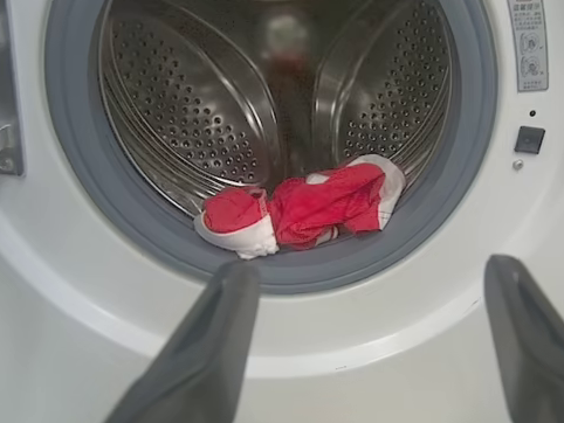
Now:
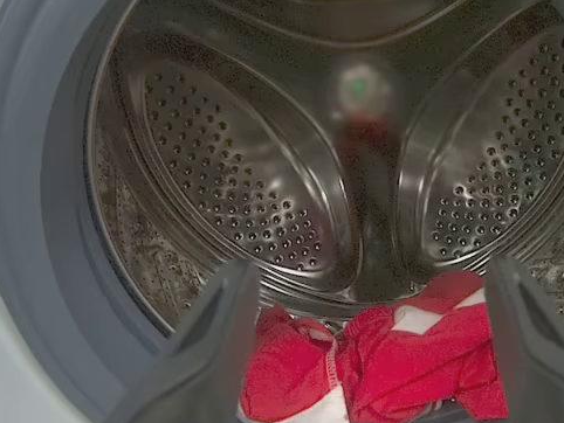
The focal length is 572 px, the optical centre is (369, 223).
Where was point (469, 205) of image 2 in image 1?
[372, 127]
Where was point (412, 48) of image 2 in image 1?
[321, 2]
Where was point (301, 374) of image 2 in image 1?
[244, 208]
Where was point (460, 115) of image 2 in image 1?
[360, 54]
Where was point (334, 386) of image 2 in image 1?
[265, 215]
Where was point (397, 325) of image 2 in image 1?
[306, 182]
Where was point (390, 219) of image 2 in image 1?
[309, 140]
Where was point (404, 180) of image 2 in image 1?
[319, 107]
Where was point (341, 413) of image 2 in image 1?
[270, 231]
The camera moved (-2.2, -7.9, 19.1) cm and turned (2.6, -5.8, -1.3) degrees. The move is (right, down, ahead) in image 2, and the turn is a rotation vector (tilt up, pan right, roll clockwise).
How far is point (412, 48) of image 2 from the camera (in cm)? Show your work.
Same point in image 1: (321, 2)
Lens distortion: small
With the camera's turn undone = (321, 2) rotated by (-2.6, 5.8, 1.3) degrees = (384, 32)
Parallax in x = 384 − 412 = -28 px
Pixels from centre = 384 − 369 = 15 px
Depth = (focal length × move right − pixels from centre × move ahead) ÷ parallax = (572 × (-2.2) − 15 × 19.1) ÷ (-28) = (-1258.4 − 286.5) ÷ (-28) = -1544.9 ÷ (-28) = 55.2 cm
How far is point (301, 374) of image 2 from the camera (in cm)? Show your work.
Same point in image 1: (244, 208)
Lens distortion: small
With the camera's turn undone = (244, 208) rotated by (-2.6, 5.8, 1.3) degrees = (304, 232)
Parallax in y = 232 − 374 = -142 px
Pixels from centre = 232 − 223 = 9 px
Depth = (focal length × move down − pixels from centre × move ahead) ÷ parallax = (572 × (-7.9) − 9 × 19.1) ÷ (-142) = (-4518.8 − 171.9) ÷ (-142) = -4690.7 ÷ (-142) = 33.0 cm
